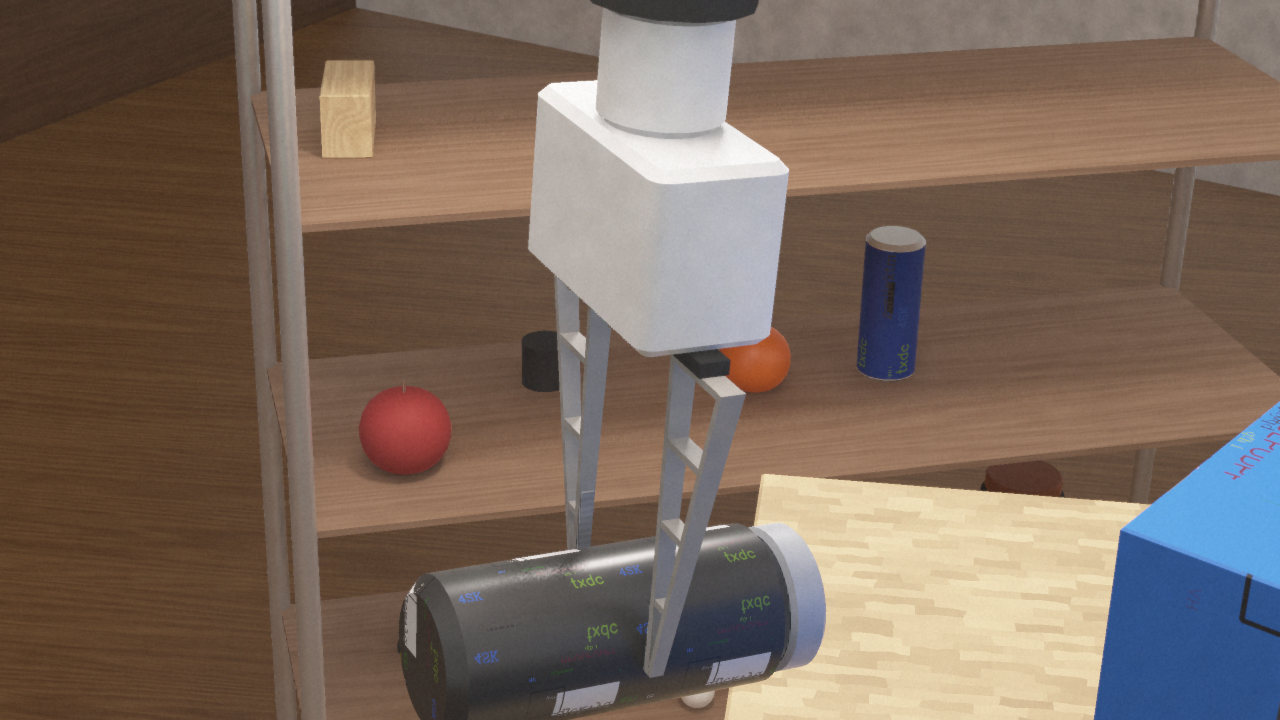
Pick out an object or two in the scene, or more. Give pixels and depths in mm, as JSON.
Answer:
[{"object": "jar", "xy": [597, 627], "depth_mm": 742}]

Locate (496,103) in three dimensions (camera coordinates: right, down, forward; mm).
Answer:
(-121, -217, 1796)

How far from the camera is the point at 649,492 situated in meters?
1.72

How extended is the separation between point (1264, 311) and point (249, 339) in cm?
158.4

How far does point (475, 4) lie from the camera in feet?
15.03

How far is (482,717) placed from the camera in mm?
730

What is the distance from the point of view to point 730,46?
0.68 m

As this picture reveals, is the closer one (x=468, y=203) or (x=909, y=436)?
(x=468, y=203)

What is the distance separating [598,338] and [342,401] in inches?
44.23

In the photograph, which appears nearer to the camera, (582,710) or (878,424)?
(582,710)

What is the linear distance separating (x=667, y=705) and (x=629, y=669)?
1.17m

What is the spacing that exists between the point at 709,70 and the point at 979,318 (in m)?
1.41

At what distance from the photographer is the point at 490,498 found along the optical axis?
1.71m

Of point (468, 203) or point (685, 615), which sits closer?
point (685, 615)

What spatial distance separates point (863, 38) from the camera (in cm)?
413.3

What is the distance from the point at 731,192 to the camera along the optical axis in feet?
2.17

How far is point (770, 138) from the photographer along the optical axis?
173.2cm

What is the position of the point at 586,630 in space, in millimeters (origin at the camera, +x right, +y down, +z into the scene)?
(-19, 94, 740)
